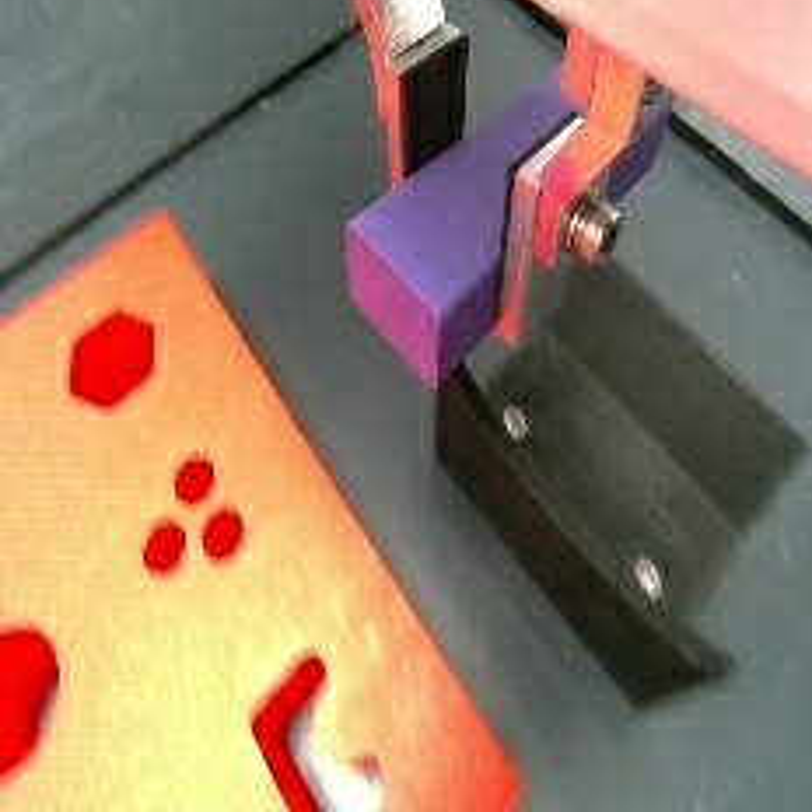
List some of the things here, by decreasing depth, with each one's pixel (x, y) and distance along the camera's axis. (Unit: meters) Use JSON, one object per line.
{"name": "black plastic holder", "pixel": [621, 463], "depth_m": 0.255}
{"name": "orange board with holes", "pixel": [194, 617], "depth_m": 0.183}

